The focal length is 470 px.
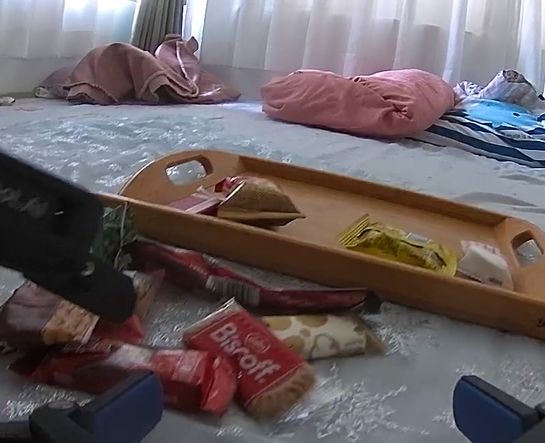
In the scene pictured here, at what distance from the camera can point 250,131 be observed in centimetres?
102.4

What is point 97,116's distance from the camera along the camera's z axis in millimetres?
1077

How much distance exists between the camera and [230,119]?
1204 millimetres

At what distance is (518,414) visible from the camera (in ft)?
0.282

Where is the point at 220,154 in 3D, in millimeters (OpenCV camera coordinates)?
(-61, -78, 539)

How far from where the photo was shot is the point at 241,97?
6.278 feet

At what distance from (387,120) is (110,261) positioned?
3.330 feet

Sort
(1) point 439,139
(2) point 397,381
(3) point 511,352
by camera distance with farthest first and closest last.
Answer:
(1) point 439,139
(3) point 511,352
(2) point 397,381

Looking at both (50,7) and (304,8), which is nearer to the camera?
(50,7)

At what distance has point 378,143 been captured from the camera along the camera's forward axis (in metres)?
1.136

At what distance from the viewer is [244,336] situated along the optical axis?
0.209 m

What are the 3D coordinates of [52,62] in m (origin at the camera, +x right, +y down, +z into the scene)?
(-0.816, -0.598, 1.536)

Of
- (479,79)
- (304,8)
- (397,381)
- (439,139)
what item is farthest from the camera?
(304,8)

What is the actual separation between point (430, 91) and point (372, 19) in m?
0.567

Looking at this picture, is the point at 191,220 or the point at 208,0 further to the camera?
the point at 208,0

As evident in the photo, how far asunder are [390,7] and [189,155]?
4.939 feet

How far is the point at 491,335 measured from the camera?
0.266 m

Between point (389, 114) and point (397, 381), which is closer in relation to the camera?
point (397, 381)

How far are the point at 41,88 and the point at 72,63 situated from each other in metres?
0.155

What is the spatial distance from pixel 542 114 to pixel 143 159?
1251 millimetres

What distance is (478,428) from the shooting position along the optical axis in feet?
0.340

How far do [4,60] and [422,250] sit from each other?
5.040 ft

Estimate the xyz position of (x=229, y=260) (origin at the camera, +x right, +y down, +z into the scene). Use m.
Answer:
(-0.031, 0.027, 0.329)
